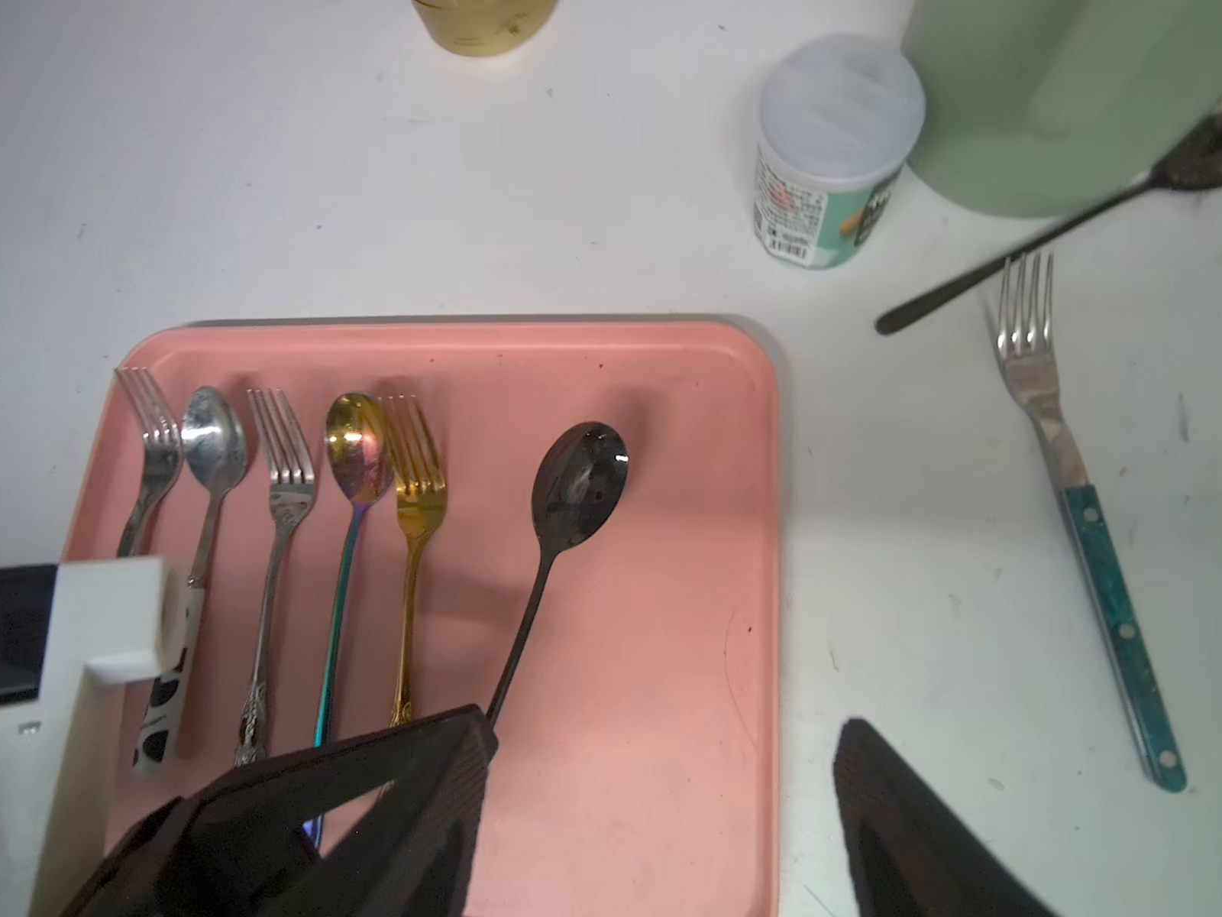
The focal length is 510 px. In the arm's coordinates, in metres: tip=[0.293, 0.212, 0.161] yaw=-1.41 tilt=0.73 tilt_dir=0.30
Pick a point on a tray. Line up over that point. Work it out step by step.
Tray: pixel (638, 716)
Going straight down, the gripper lands at: (699, 658)
Offset right in the image ≈ -0.029 m
Offset up in the image ≈ -0.024 m
Image right, in the arm's axes = (cos(yaw), sin(yaw)) = (cos(-1.41), sin(-1.41)) = (0.160, -0.987)
Image up, in the arm's axes = (-sin(yaw), cos(yaw)) = (0.987, 0.160)
Move = offset right × image right + offset up × image up = -0.029 × (0.160, -0.987) + (-0.024) × (0.987, 0.160) = (-0.028, 0.025) m
Goal = tip + move = (0.293, 0.212) + (-0.028, 0.025) = (0.265, 0.237) m
Distance to move = √((-0.028)² + 0.025²) = 0.038 m
Lined up already (within 0.02 m)? 0.038 ≥ 0.02, so no
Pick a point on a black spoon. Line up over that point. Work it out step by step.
Black spoon: pixel (580, 483)
Going straight down, the gripper lands at: (699, 658)
Offset right in the image ≈ -0.049 m
Offset up in the image ≈ 0.070 m
Image right, in the arm's axes = (cos(yaw), sin(yaw)) = (cos(-1.41), sin(-1.41)) = (0.160, -0.987)
Image up, in the arm's axes = (-sin(yaw), cos(yaw)) = (0.987, 0.160)
Move = offset right × image right + offset up × image up = -0.049 × (0.160, -0.987) + 0.070 × (0.987, 0.160) = (0.061, 0.060) m
Goal = tip + move = (0.293, 0.212) + (0.061, 0.060) = (0.354, 0.272) m
Distance to move = √(0.061² + 0.060²) = 0.086 m
Lined up already (within 0.02 m)? 0.086 ≥ 0.02, so no
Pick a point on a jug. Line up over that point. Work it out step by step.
Jug: pixel (1073, 97)
Going straight down, the gripper lands at: (699, 658)
Offset right in the image ≈ 0.141 m
Offset up in the image ≈ 0.192 m
Image right, in the arm's axes = (cos(yaw), sin(yaw)) = (cos(-1.41), sin(-1.41)) = (0.160, -0.987)
Image up, in the arm's axes = (-sin(yaw), cos(yaw)) = (0.987, 0.160)
Move = offset right × image right + offset up × image up = 0.141 × (0.160, -0.987) + 0.192 × (0.987, 0.160) = (0.212, -0.108) m
Goal = tip + move = (0.293, 0.212) + (0.212, -0.108) = (0.505, 0.104) m
Distance to move = √(0.212² + (-0.108)²) = 0.238 m
Lined up already (within 0.02 m)? 0.238 ≥ 0.02, so no
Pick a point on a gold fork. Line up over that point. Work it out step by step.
Gold fork: pixel (420, 483)
Going straight down, the gripper lands at: (699, 658)
Offset right in the image ≈ -0.144 m
Offset up in the image ≈ 0.077 m
Image right, in the arm's axes = (cos(yaw), sin(yaw)) = (cos(-1.41), sin(-1.41)) = (0.160, -0.987)
Image up, in the arm's axes = (-sin(yaw), cos(yaw)) = (0.987, 0.160)
Move = offset right × image right + offset up × image up = -0.144 × (0.160, -0.987) + 0.077 × (0.987, 0.160) = (0.053, 0.154) m
Goal = tip + move = (0.293, 0.212) + (0.053, 0.154) = (0.346, 0.366) m
Distance to move = √(0.053² + 0.154²) = 0.163 m
Lined up already (within 0.02 m)? 0.163 ≥ 0.02, so no
